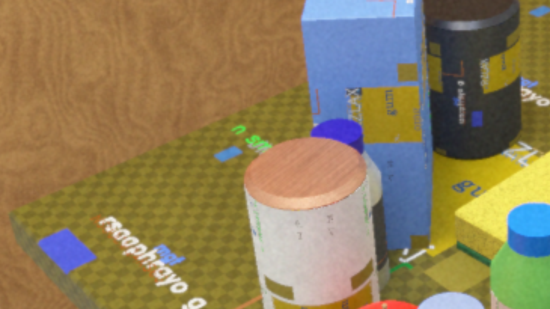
The can located at (473, 68): more than 36 cm from the lens or not? True or false?

True.

What distance separates the spot at (55, 246) from the camera, in cm? Leave out the unit.

83.9

Is the spot at (190, 130) out past 200 cm from the camera? True or false?

False.

what's the real distance the can located at (473, 68) to the spot at (273, 181)
(in cm) Leave out the unit.

22.5

The spot at (430, 208): less than 110 cm from camera? True or false?

True.

